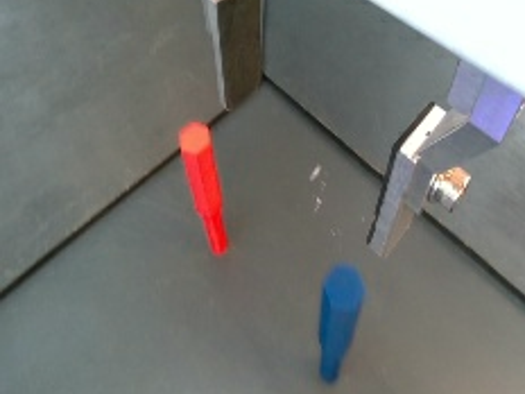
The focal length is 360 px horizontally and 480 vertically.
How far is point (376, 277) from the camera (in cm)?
30.5
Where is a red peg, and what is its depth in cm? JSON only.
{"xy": [198, 157], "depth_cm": 23.9}
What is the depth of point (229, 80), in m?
0.126
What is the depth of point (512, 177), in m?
0.290
